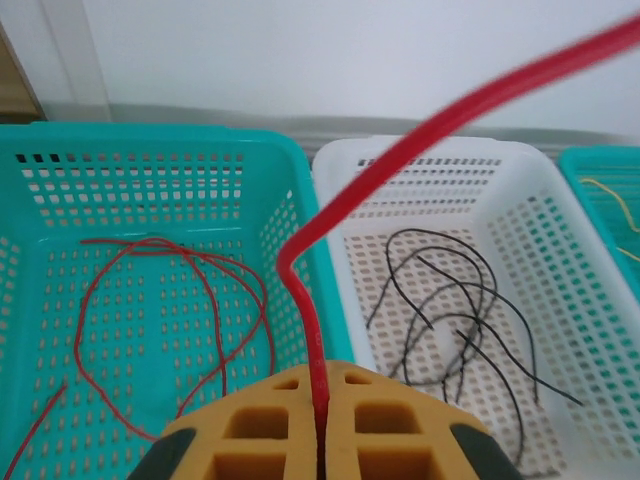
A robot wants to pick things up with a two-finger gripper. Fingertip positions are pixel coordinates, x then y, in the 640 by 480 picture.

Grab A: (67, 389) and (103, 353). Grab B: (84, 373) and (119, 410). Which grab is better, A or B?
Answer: A

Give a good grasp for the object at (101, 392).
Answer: [[67, 381], [103, 361]]

